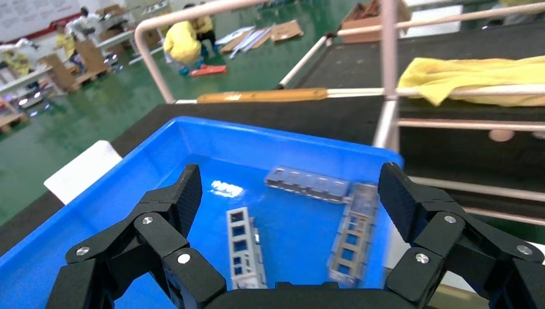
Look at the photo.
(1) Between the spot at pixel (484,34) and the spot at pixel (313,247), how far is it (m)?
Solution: 1.47
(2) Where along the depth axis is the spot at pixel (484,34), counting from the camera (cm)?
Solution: 127
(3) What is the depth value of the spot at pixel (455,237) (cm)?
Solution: 9
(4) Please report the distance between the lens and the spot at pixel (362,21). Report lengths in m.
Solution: 1.47
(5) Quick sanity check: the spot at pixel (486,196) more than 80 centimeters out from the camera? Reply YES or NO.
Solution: YES
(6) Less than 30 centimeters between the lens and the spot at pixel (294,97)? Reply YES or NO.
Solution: NO
